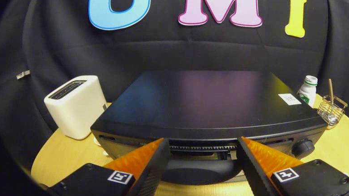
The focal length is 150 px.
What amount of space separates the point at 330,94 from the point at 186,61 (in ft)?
1.941

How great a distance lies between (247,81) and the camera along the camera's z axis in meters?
0.262

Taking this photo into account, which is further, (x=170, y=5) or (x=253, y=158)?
(x=170, y=5)

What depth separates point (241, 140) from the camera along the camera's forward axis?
131 millimetres

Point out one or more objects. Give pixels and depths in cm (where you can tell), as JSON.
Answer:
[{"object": "white slot toaster", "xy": [76, 106]}, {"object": "green label", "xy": [304, 99]}, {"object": "black toaster oven", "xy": [204, 102], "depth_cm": 21.3}, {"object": "small wire basket", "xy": [331, 110]}, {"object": "wooden table", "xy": [344, 147]}, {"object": "round knob", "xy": [303, 148], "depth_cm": 13.5}]

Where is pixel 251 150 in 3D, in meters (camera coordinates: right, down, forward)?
(0.063, 0.055, 0.109)

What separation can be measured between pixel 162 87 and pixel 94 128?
5.65 inches

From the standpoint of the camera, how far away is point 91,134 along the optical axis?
42.8cm

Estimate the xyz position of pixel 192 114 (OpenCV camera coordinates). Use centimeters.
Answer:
(2.3, 2.5, 18.9)

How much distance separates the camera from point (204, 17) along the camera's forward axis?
479 mm

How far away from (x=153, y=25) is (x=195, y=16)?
17.2 centimetres

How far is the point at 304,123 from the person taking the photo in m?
0.135

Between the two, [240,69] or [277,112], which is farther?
[240,69]

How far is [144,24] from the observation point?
1.621ft

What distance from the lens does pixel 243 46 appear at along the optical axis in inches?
21.08

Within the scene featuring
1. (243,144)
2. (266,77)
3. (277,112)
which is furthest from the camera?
(266,77)

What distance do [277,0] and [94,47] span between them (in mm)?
864

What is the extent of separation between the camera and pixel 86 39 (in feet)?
1.670
